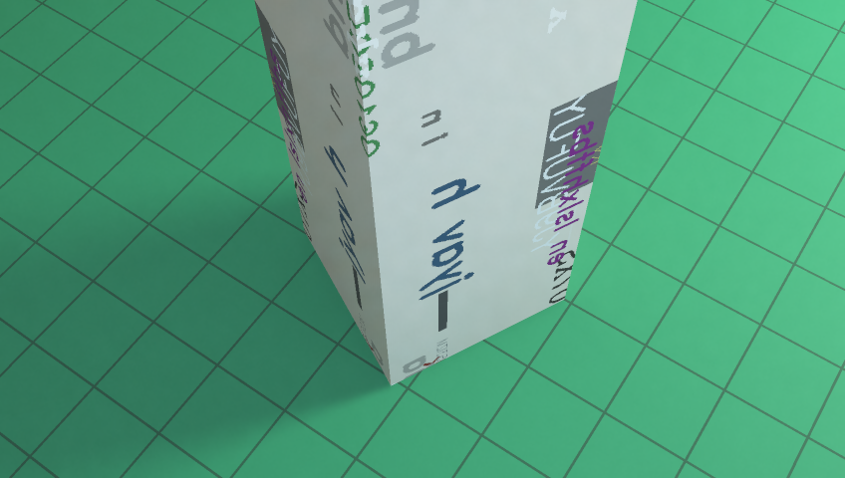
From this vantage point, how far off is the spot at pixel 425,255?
25.6cm
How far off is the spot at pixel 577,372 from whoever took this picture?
31.8cm
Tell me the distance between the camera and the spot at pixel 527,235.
27.8cm
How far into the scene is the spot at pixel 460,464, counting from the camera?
30.2cm
